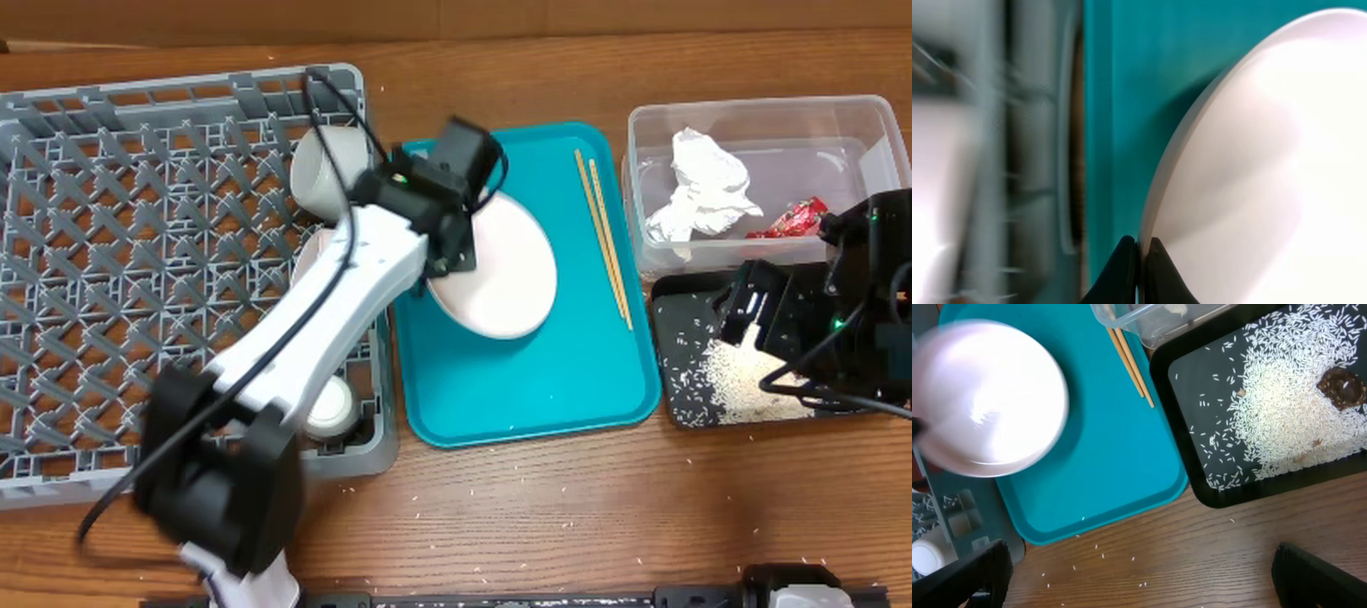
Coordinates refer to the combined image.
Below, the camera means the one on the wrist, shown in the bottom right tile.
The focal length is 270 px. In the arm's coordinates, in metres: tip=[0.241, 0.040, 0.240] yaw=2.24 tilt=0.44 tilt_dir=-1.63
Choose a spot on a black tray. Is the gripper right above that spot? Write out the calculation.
Black tray: at (1211, 494)
Where the gripper would land: (1211, 457)
Offset right in the image ≈ 0.002 m
Offset up in the image ≈ -0.044 m
Image right, in the arm's axes = (cos(yaw), sin(yaw)) = (cos(2.24), sin(2.24)) = (-0.620, 0.784)
Image up, in the arm's axes = (-sin(yaw), cos(yaw)) = (-0.784, -0.620)
Move = offset right · image right + offset up · image up = 0.002 · (-0.620, 0.784) + (-0.044) · (-0.784, -0.620) = (0.033, 0.029) m
Goal = tip + move = (0.241, 0.040) + (0.033, 0.029) = (0.274, 0.069) m
Distance to move = √(0.033² + 0.029²) = 0.044 m
Lined up (within 0.02 m)? 0.044 ≥ 0.02, so no
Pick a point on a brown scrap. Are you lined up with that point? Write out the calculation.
Brown scrap: at (1343, 386)
Where the gripper would land: (1211, 457)
Offset right in the image ≈ 0.121 m
Offset up in the image ≈ 0.077 m
Image right, in the arm's axes = (cos(yaw), sin(yaw)) = (cos(2.24), sin(2.24)) = (-0.620, 0.784)
Image up, in the arm's axes = (-sin(yaw), cos(yaw)) = (-0.784, -0.620)
Move = offset right · image right + offset up · image up = 0.121 · (-0.620, 0.784) + 0.077 · (-0.784, -0.620) = (-0.135, 0.047) m
Goal = tip + move = (0.241, 0.040) + (-0.135, 0.047) = (0.106, 0.087) m
Distance to move = √((-0.135)² + 0.047²) = 0.143 m
Lined up (within 0.02 m)? 0.143 ≥ 0.02, so no
